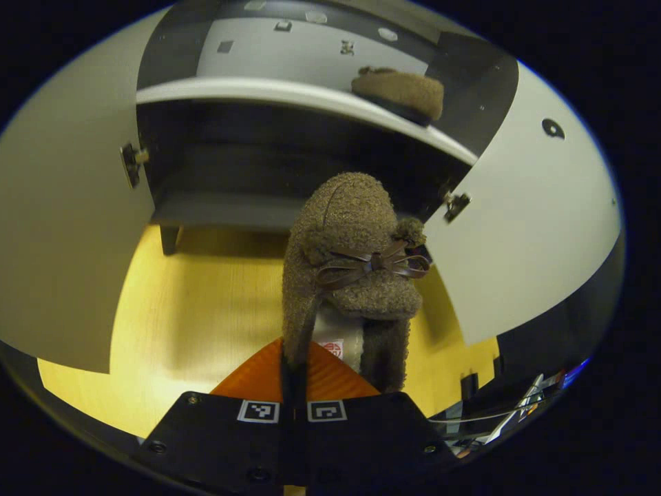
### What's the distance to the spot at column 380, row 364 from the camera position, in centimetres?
13.6 centimetres or so.

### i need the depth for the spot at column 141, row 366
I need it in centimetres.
Around 20.2 centimetres.

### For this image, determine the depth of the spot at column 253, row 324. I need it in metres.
It's about 0.326 metres away.

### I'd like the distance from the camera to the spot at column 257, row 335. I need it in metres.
0.318 metres.

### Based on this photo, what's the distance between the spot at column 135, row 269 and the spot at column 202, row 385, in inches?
Close to 10.5 inches.

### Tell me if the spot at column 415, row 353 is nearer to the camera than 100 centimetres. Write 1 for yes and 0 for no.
1

